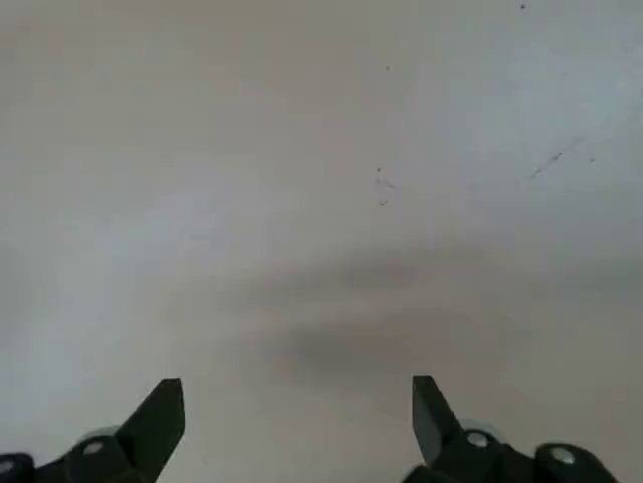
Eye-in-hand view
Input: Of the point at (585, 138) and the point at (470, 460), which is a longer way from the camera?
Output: point at (585, 138)
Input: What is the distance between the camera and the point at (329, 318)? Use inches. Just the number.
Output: 14
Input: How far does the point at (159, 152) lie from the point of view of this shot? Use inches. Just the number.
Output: 15
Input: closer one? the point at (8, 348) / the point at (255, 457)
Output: point at (255, 457)
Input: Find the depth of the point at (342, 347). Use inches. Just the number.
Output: 14
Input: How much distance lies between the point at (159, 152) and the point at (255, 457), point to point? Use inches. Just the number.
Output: 13
